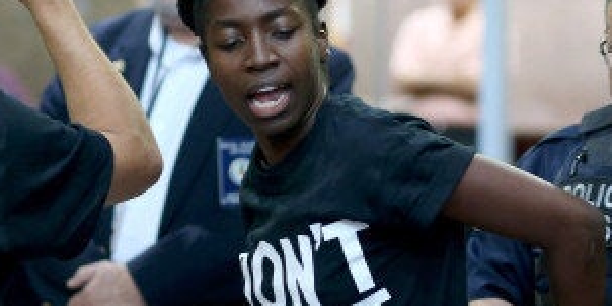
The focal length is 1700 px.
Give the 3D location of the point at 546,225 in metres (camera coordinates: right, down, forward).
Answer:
(0.39, 0.12, 2.74)

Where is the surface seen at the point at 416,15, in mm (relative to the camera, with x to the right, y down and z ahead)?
(527, -657, 8123)

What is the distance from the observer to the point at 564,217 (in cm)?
274

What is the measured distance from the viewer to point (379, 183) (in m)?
2.74

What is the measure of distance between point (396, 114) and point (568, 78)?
224 inches

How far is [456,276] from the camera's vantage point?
2863mm

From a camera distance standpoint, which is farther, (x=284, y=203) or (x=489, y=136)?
(x=489, y=136)

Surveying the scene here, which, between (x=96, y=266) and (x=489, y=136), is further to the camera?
(x=489, y=136)

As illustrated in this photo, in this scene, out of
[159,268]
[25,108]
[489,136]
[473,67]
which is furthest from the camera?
[473,67]

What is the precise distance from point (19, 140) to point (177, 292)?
1.13m

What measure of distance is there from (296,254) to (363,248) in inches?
4.6

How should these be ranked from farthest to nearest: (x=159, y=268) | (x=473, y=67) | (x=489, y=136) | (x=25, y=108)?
(x=473, y=67) → (x=489, y=136) → (x=159, y=268) → (x=25, y=108)

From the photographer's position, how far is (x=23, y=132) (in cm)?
256

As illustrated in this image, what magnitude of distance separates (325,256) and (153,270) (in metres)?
0.95

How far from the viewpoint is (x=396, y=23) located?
28.7ft

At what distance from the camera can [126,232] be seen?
3867mm

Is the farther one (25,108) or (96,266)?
(96,266)

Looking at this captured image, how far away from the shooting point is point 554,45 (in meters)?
8.48

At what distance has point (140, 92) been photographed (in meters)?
3.89

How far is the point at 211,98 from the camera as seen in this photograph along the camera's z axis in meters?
3.77

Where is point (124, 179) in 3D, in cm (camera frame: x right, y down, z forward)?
(-28, 4, 270)

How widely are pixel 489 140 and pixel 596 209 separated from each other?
2944 millimetres

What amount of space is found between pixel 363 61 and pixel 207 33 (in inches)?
235
